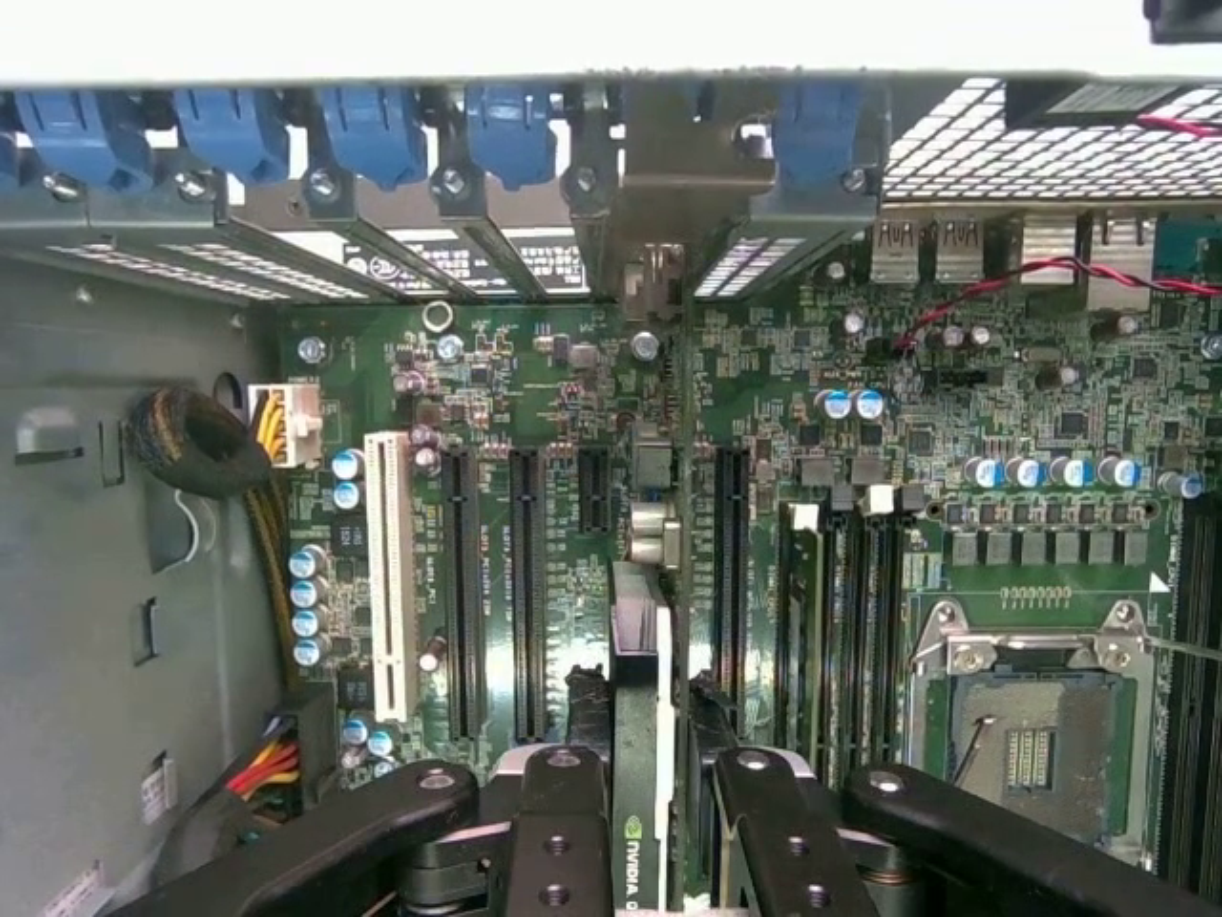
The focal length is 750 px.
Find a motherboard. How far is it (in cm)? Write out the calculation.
Pixel: (913, 549)
Edges: (293, 480), (1179, 571)
Apparent span = √((1179 − 293)² + (571 − 480)²) = 891 px
Physical span ≈ 27.3 cm
Depth = focal length × physical span ÷ apparent span = 750 × 27.3 ÷ 891 = 23.0 cm
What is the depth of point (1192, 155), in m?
0.147
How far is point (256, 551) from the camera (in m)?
0.225
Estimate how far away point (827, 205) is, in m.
0.114
